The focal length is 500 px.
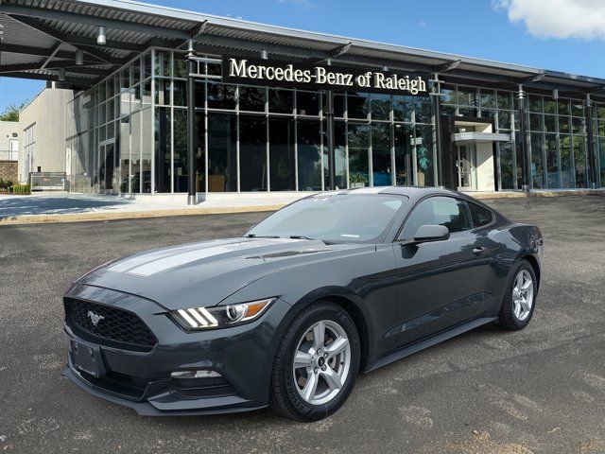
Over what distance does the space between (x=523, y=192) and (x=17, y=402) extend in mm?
28062

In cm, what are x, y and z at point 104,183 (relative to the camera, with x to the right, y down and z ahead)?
(-1014, -220, 2564)

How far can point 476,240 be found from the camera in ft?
14.2

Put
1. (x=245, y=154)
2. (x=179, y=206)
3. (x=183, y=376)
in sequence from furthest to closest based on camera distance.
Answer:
(x=245, y=154)
(x=179, y=206)
(x=183, y=376)

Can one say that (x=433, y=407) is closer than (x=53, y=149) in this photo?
Yes

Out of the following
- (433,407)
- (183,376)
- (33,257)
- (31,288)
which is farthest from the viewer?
(33,257)

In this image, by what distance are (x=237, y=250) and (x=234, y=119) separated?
62.7 feet

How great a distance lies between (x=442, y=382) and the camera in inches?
140

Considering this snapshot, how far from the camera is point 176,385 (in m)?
2.63

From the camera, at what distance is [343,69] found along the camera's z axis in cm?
2130

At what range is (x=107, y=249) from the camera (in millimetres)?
9234

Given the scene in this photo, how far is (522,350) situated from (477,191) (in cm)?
2563

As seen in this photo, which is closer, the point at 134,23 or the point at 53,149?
the point at 134,23

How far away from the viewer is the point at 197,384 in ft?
8.63

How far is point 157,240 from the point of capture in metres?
10.3

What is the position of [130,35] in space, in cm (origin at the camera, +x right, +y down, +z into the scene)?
(-663, -740, 1936)

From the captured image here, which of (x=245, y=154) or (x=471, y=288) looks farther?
(x=245, y=154)

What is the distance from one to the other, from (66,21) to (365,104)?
1346cm

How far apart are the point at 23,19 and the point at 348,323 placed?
62.2ft

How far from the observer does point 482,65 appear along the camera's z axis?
81.0ft

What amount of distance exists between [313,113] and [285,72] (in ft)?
11.7

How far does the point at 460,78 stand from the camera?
27.0 meters

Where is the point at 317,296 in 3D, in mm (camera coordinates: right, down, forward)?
(86, 408, 2941)
